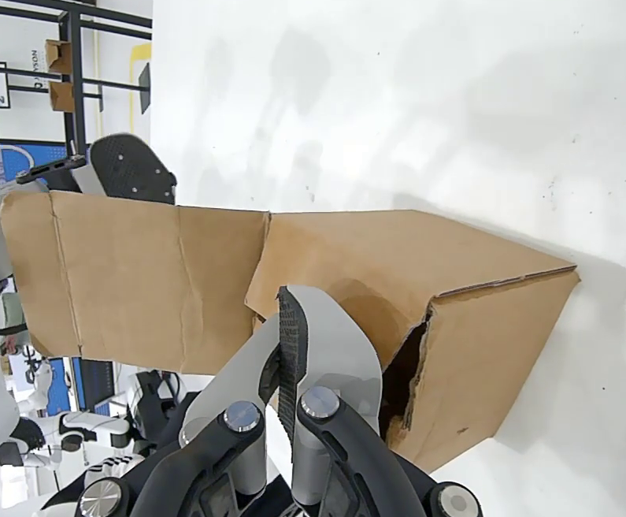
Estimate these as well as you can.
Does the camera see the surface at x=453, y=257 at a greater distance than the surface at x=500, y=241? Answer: Nope
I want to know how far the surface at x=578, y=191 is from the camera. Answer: Around 13.7 cm
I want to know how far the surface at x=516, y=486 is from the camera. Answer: Around 15.4 cm
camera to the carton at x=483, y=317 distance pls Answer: Around 10.7 cm
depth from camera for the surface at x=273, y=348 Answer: Around 10.4 cm
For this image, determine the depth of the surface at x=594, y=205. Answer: Around 13.3 cm
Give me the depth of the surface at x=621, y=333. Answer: Around 12.6 cm
